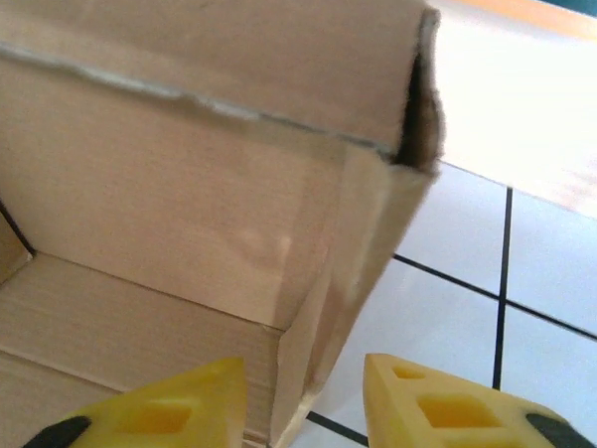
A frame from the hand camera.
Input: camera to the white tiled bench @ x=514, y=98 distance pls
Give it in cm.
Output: Roughly 23.8 centimetres.
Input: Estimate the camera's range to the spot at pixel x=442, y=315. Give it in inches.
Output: Around 8.2 inches.
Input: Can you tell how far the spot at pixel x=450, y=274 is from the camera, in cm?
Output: About 22.5 centimetres from the camera.
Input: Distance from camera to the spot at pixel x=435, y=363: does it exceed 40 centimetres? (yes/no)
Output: no
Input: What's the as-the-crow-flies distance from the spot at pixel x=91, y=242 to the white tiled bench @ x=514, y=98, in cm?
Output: Best guess: 24.7 centimetres.
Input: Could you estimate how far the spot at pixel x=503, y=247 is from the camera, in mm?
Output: Roughly 243 millimetres.
